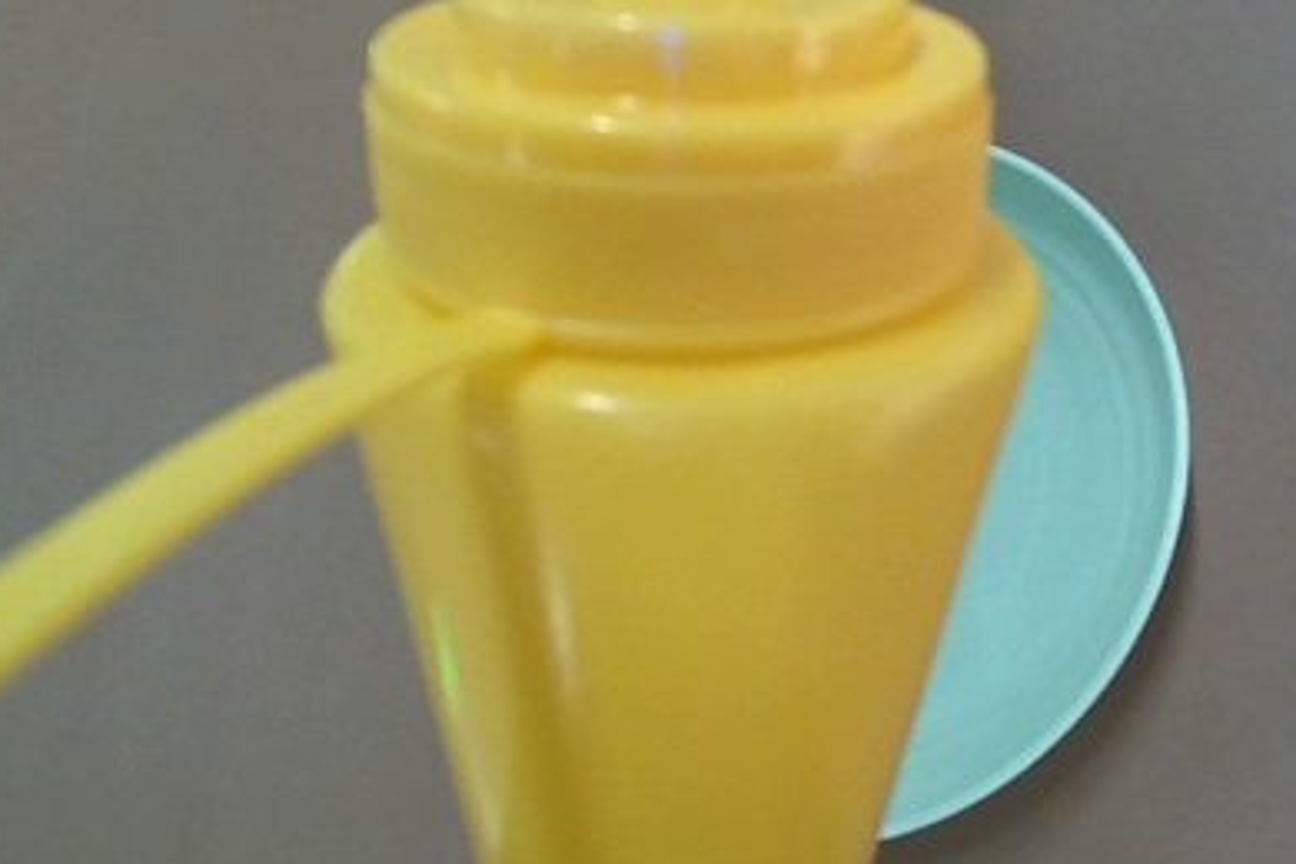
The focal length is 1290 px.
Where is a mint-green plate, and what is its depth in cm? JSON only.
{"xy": [1088, 520], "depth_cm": 32.3}
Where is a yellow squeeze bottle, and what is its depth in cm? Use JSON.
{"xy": [689, 520], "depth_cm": 7.8}
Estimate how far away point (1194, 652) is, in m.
0.311
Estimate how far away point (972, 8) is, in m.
0.396
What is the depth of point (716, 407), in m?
0.077
